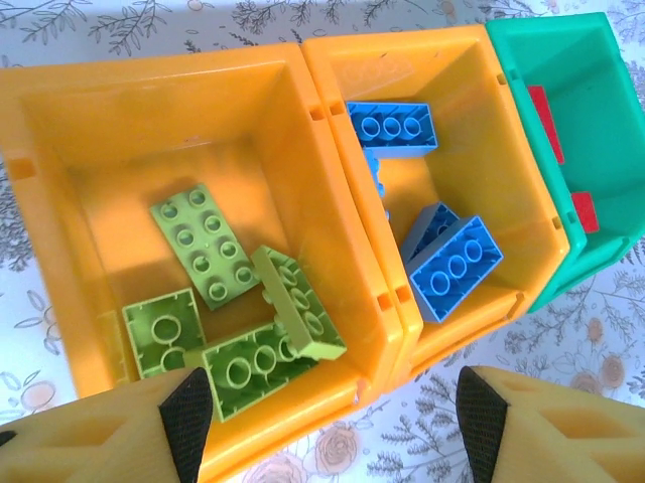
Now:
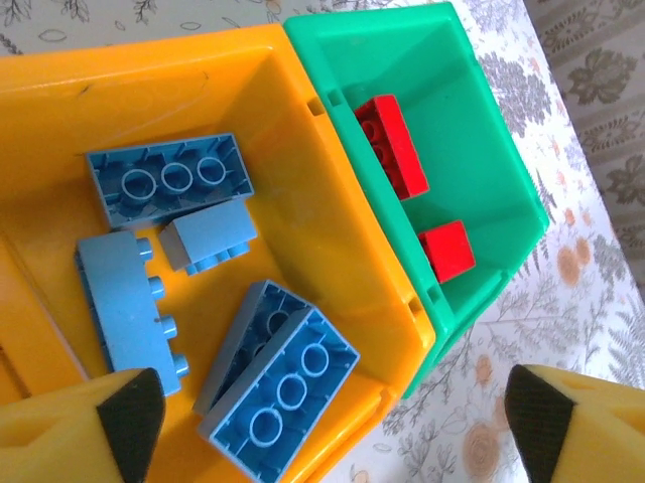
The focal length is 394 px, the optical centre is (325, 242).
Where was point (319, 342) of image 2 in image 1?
[477, 240]
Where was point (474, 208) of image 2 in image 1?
[603, 182]
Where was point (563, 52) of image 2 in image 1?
out of view
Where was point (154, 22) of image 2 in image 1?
[374, 25]
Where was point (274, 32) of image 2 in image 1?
[480, 30]
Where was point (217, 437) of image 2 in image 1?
[414, 278]
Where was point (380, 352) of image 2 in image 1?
[521, 262]
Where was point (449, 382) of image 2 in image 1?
[563, 330]
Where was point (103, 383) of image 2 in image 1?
on the gripper
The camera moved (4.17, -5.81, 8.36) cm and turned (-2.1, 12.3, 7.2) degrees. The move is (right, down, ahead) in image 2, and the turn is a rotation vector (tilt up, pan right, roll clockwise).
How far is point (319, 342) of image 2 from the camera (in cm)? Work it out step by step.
Same point in image 1: (477, 240)
Lens distortion: small
With the camera's turn undone = (477, 240) rotated by (2.1, -12.3, -7.2) degrees = (384, 213)
Parallax in y = 213 − 342 = -129 px
Pixels from centre = 213 − 242 = -29 px
Depth = (focal length × move down − pixels from centre × move ahead) / parallax = (394 × (-5.81) − (-29) × 8.36) / (-129) = (-2289.14 − (-242.44)) / (-129) = -2046.7 / (-129) = 15.9 cm
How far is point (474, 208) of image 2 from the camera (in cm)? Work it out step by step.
Same point in image 1: (603, 182)
Lens distortion: small
With the camera's turn undone = (603, 182) rotated by (2.1, -12.3, -7.2) degrees = (484, 149)
Parallax in y = 149 − 208 = -59 px
Pixels from centre = 149 − 242 = -93 px
Depth = (focal length × move down − pixels from centre × move ahead) / parallax = (394 × (-5.81) − (-93) × 8.36) / (-59) = (-2289.14 − (-777.48)) / (-59) = -1511.66 / (-59) = 25.6 cm
